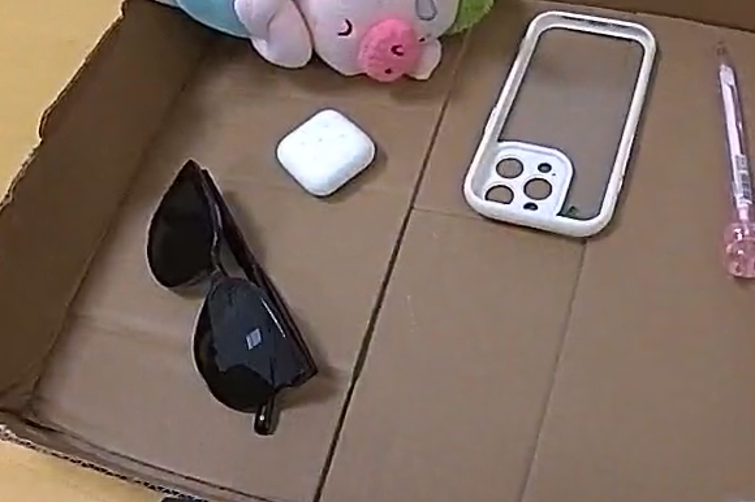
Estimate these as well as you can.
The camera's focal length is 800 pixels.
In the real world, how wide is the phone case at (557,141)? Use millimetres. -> Roughly 78 mm.
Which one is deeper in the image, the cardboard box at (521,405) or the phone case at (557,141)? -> the phone case
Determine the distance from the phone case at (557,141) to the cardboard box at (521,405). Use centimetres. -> My estimate is 14.8 cm.
